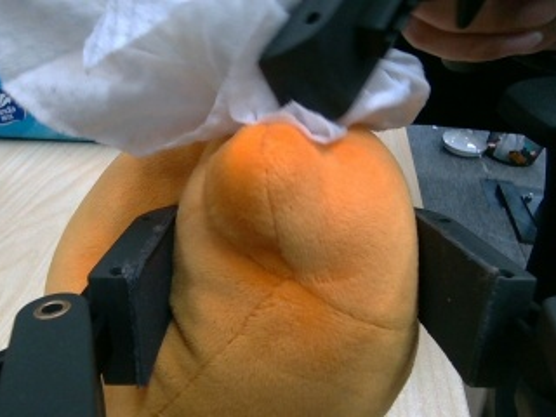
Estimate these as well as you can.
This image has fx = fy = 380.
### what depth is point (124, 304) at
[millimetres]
Approx. 64 mm.

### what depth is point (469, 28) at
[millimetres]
Approx. 145 mm.

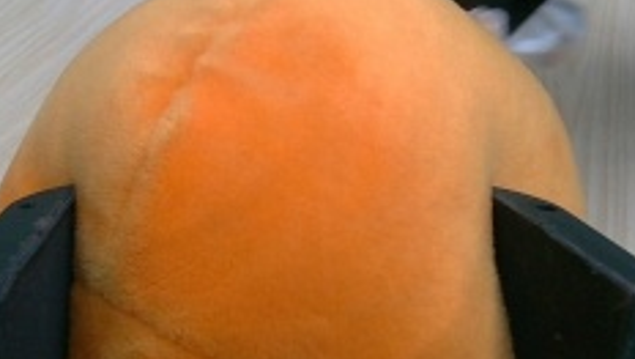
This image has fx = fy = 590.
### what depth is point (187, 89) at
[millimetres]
Approx. 84 mm.

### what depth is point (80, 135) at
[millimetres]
Approx. 88 mm.

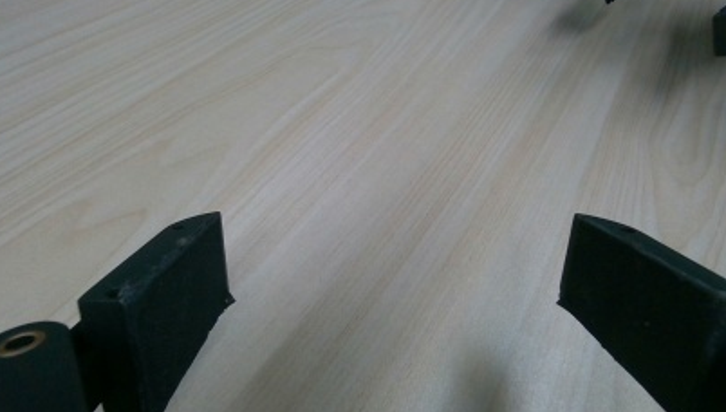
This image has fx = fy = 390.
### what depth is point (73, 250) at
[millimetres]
Approx. 129 mm.

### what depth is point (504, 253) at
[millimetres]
Approx. 137 mm.

